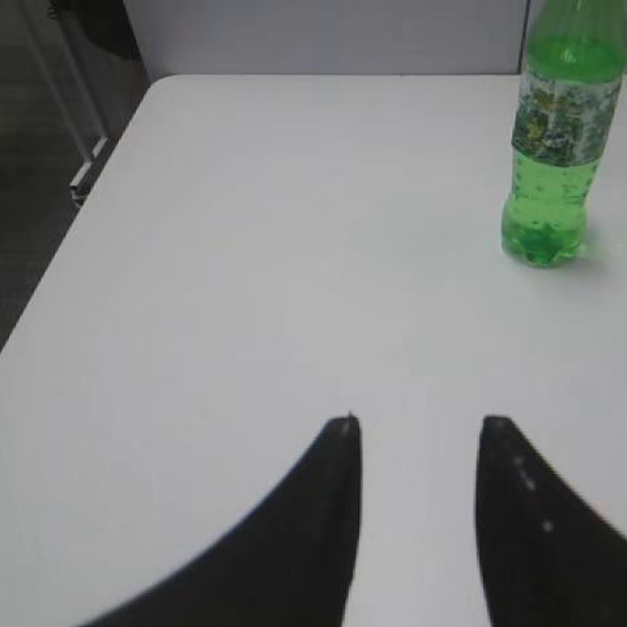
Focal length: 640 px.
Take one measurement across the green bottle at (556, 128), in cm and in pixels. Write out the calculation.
True size ≈ 6.0 cm
Endpoints: (515, 122), (605, 137)
Apparent size = √((605 − 515)² + (137 − 122)²) = 91 px
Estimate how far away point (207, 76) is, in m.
0.682
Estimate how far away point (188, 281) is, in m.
0.481
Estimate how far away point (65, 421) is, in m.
0.397
